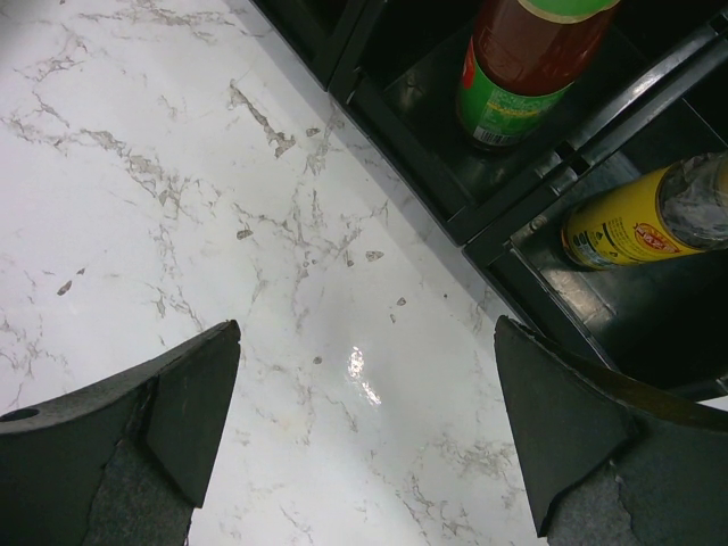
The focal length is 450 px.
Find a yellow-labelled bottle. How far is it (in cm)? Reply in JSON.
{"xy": [637, 221], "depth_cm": 18.3}
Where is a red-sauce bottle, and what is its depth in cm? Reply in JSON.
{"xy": [516, 68], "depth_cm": 18.1}
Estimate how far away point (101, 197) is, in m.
0.297
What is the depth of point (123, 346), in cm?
29.0
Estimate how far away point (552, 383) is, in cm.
10.3
